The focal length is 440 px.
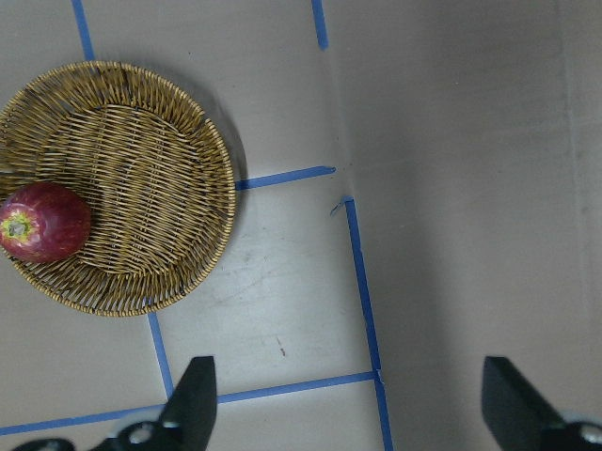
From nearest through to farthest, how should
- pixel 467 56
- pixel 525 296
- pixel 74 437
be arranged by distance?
pixel 467 56, pixel 525 296, pixel 74 437

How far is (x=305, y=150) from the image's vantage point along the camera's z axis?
455mm

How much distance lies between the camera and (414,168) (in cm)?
45.7

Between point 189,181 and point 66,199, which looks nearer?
point 66,199

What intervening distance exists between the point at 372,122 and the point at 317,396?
31.1 cm

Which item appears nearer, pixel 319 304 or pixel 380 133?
pixel 380 133

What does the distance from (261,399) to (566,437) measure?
0.446 m

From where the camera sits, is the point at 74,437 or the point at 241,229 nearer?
the point at 241,229

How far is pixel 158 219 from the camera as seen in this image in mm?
461

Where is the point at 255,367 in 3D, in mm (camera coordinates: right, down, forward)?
(-61, 162, 497)

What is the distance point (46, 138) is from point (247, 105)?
0.207 metres

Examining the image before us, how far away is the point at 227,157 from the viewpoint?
0.416 meters

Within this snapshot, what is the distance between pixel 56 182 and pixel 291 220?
0.809 ft

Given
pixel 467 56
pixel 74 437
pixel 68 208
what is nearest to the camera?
pixel 68 208

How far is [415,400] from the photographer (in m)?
0.502

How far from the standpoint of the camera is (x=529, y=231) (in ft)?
1.532

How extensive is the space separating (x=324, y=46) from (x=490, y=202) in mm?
235

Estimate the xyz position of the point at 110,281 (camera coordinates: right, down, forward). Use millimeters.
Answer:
(-210, 60, 465)

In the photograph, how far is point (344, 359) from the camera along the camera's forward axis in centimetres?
49.4

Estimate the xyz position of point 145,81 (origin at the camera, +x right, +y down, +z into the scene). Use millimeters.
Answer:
(-154, -136, 414)

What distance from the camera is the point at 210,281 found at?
0.481 meters

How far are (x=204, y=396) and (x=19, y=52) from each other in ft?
1.534

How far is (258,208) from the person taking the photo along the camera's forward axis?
18.35 inches
